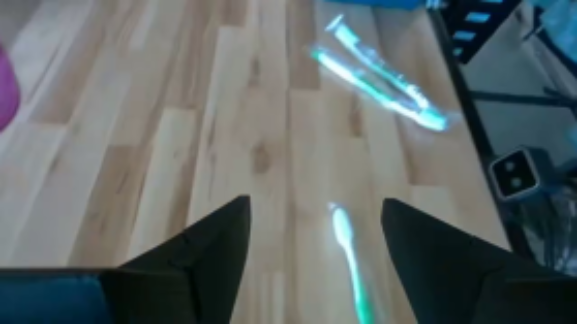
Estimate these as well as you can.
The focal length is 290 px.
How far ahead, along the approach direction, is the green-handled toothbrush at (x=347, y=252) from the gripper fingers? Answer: ~12.1 cm.
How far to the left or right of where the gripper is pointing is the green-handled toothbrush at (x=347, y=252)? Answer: Right 4.0 cm.
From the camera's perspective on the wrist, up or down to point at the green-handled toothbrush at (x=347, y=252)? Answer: Down.
